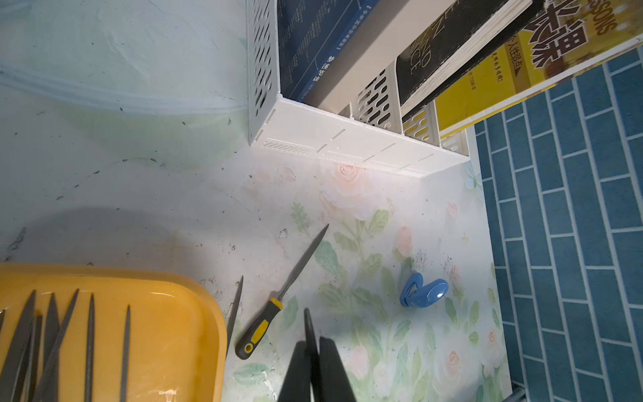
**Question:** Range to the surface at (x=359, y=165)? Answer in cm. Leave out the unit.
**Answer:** 35.6

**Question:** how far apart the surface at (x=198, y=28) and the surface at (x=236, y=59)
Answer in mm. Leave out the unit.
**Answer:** 47

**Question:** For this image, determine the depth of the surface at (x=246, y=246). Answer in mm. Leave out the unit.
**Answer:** 252

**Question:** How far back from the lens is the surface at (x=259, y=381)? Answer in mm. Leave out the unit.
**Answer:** 237

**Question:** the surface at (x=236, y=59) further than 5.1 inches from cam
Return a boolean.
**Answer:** true

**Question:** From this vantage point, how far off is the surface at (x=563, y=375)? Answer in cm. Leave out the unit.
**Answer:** 48.0

